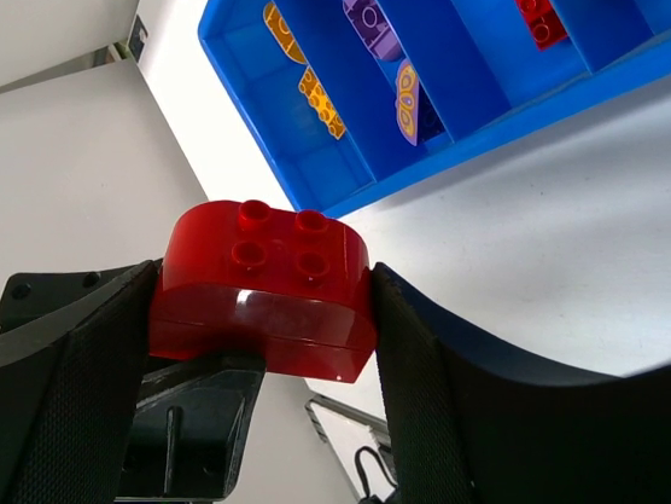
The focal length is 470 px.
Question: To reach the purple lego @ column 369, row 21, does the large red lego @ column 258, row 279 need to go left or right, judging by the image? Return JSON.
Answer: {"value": "right"}

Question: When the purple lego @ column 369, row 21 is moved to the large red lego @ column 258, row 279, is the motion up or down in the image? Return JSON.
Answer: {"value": "down"}

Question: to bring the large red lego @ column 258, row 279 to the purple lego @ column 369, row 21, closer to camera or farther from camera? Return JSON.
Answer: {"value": "farther"}

